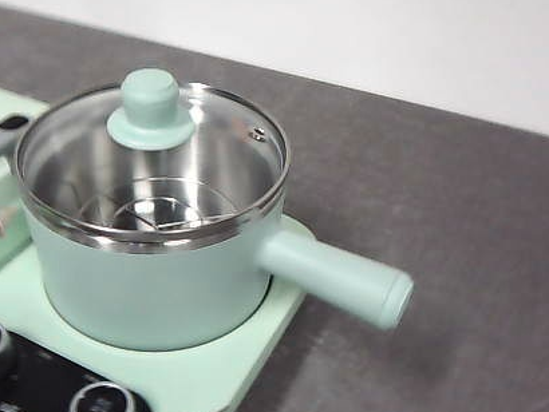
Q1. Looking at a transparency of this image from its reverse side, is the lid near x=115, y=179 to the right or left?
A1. right

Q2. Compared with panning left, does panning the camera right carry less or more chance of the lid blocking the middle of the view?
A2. less

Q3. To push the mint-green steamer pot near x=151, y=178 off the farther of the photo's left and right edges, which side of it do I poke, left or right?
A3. left

